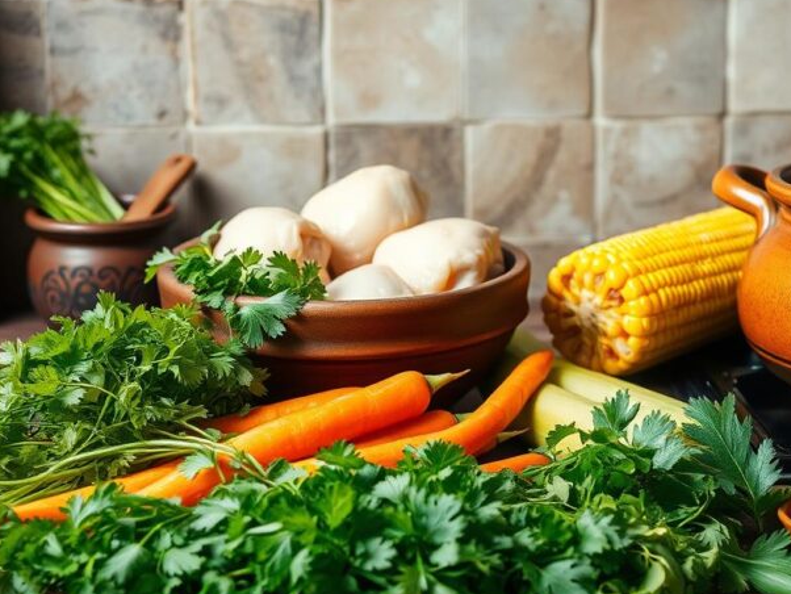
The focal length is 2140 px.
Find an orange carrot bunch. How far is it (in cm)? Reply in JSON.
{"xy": [338, 421], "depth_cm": 123.2}
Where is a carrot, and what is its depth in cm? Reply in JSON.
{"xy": [313, 430], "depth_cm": 122.4}
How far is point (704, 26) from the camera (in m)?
1.688
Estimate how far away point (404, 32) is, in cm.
165.2
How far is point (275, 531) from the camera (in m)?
1.053
